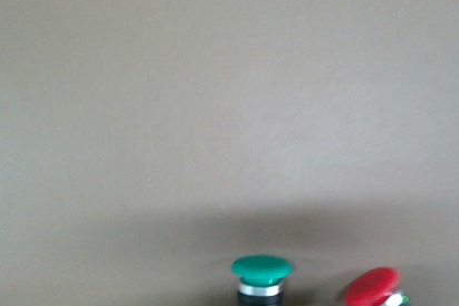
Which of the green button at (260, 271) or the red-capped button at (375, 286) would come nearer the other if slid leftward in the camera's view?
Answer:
the red-capped button
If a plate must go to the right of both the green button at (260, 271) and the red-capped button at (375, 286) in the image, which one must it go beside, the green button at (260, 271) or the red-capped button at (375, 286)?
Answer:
the red-capped button
